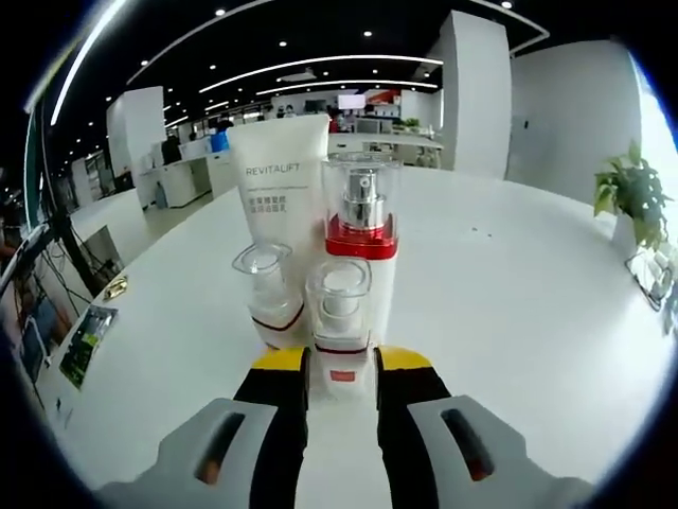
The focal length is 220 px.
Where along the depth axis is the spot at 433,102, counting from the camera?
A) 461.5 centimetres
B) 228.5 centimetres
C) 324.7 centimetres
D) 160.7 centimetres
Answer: A) 461.5 centimetres
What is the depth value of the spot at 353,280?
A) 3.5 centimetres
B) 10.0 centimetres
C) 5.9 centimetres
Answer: B) 10.0 centimetres
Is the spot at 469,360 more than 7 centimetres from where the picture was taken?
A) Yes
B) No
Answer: A) Yes
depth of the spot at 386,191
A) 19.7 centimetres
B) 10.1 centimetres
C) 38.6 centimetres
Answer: B) 10.1 centimetres
